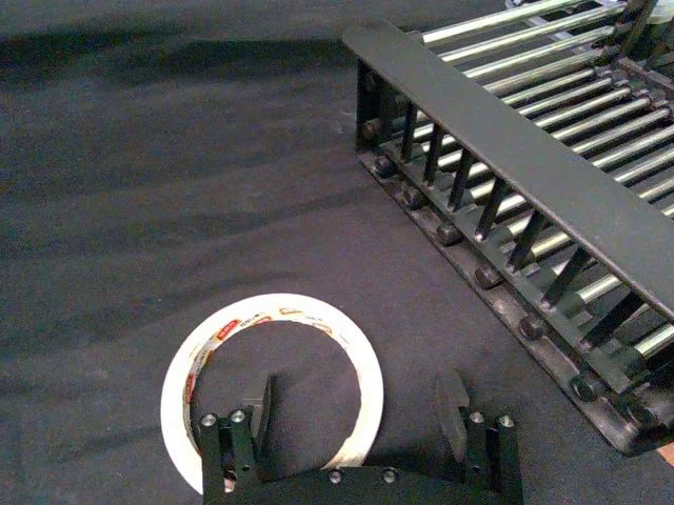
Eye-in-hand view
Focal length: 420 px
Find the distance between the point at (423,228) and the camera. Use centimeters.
It's 23.3 centimeters away.

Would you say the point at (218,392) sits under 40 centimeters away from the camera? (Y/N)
Y

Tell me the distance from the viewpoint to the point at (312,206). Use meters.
Around 0.251 meters.

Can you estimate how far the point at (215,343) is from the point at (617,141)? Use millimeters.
I'd say 290 millimeters.

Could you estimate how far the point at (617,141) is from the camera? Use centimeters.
The depth is 28.2 centimeters.

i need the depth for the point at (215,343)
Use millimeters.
190 millimeters from the camera.

